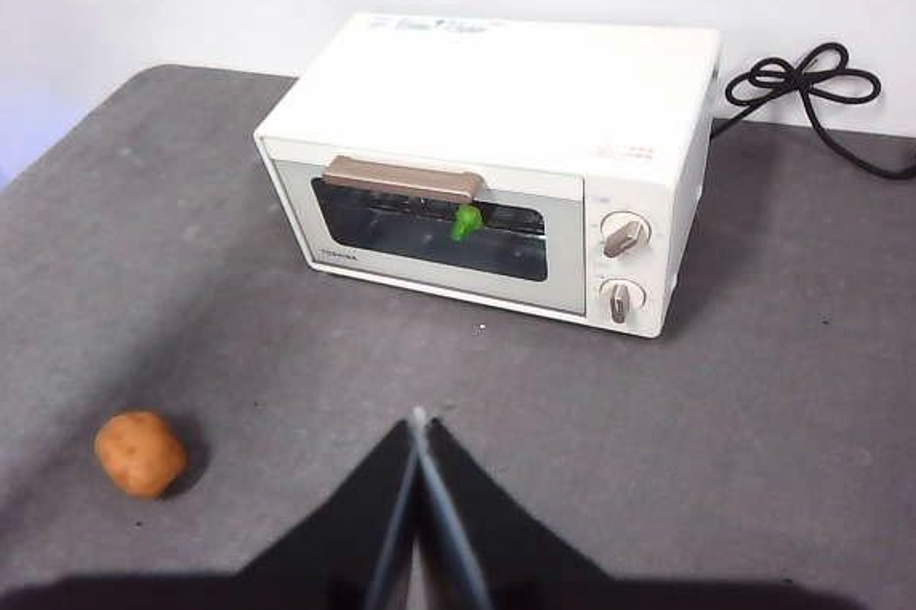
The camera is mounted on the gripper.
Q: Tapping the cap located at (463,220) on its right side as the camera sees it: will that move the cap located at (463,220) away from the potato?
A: No
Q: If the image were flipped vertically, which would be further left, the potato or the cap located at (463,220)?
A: The potato
